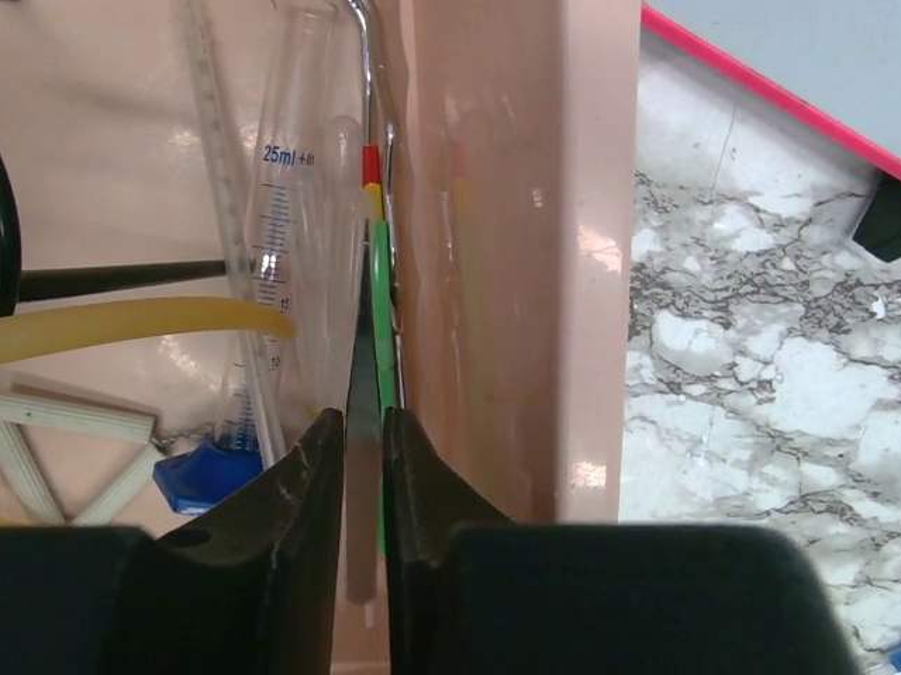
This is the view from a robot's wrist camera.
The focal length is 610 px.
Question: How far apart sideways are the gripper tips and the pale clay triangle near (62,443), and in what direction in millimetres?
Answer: 122 to the left

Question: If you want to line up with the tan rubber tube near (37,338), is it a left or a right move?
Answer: left

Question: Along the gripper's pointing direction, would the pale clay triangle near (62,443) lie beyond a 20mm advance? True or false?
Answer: true

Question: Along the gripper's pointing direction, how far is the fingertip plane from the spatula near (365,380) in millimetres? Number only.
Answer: 41

